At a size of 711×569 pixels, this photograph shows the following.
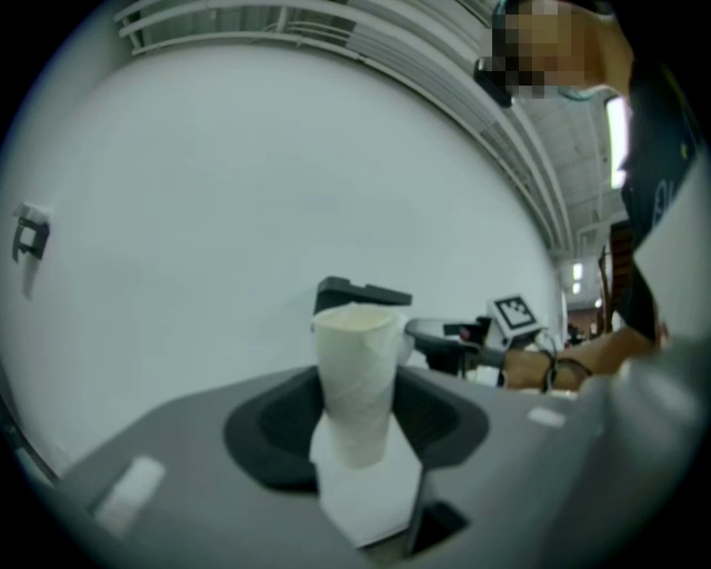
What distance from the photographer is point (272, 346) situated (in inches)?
11.17

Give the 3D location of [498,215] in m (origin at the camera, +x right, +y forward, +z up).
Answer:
(0.945, 0.877, 0.464)

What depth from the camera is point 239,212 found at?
0.291 meters

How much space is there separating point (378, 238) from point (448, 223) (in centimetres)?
34.1

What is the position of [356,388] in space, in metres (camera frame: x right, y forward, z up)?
(0.000, 0.089, -0.061)

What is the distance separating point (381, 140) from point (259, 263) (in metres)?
0.604

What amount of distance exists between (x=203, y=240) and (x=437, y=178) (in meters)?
0.812

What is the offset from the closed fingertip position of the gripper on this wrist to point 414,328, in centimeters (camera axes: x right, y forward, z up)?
(7.8, 12.6, -1.2)

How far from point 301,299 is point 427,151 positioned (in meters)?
0.835

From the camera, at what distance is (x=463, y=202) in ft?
2.170

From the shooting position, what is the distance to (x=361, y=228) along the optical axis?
40.1 centimetres

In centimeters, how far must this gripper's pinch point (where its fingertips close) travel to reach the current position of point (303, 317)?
23.4

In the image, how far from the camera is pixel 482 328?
202mm

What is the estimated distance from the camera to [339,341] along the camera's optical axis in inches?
3.38

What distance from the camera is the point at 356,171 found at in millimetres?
428

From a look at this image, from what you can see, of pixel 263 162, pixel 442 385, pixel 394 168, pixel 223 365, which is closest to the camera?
pixel 442 385

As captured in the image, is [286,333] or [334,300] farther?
[334,300]

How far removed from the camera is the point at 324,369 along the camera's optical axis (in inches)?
3.71

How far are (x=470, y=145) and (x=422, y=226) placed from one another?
4.440 ft

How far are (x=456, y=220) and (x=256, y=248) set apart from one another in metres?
0.692

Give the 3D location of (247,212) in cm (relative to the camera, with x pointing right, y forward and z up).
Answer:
(-22.8, 29.8, 14.9)

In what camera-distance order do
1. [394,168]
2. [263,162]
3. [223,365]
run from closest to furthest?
[223,365]
[263,162]
[394,168]

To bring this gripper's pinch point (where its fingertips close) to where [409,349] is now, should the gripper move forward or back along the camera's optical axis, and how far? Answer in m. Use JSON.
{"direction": "forward", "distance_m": 0.122}

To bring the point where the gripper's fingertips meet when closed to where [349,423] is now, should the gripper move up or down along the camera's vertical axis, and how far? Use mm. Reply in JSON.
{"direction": "down", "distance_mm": 41}

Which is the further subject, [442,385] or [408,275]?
[408,275]

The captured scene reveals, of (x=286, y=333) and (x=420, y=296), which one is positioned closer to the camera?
(x=286, y=333)

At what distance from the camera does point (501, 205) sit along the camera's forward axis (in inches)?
38.18
